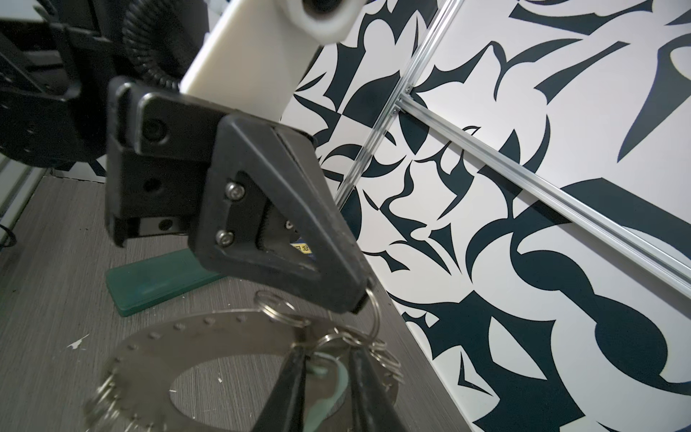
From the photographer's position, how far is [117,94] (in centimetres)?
8.1

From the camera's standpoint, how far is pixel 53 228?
0.390 meters

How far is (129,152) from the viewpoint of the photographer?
86mm

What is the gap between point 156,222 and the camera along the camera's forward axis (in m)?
0.108

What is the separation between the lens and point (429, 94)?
0.662 meters

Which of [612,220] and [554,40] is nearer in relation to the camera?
[612,220]

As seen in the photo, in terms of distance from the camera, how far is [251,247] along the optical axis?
112 millimetres

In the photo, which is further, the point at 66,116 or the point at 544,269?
the point at 544,269

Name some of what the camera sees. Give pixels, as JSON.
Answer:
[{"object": "small pale key tag", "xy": [335, 377]}]

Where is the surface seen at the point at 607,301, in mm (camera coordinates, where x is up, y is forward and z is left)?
(-123, 384, -443)

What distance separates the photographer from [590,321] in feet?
1.302

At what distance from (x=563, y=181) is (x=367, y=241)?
1.610ft

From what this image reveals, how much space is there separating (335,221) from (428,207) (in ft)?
1.988

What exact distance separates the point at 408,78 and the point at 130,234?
76.6cm

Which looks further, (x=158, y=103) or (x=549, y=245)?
(x=549, y=245)

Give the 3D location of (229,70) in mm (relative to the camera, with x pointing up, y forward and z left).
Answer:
(56, 97, 41)

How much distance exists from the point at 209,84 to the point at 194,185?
0.131ft

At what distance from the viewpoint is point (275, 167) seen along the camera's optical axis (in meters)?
0.090
